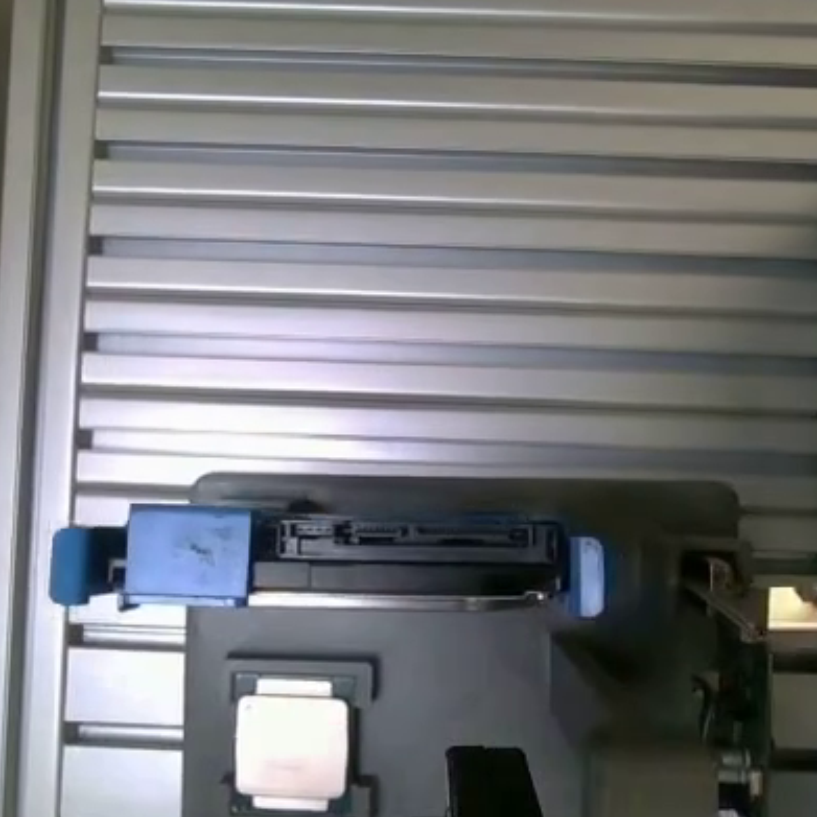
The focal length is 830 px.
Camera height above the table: 330 mm
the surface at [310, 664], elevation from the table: 20 mm
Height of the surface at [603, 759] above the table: 143 mm
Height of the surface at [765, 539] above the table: 0 mm
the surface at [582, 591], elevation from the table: 166 mm
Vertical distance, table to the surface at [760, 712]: 82 mm
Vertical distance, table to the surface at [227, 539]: 161 mm
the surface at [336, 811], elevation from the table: 19 mm
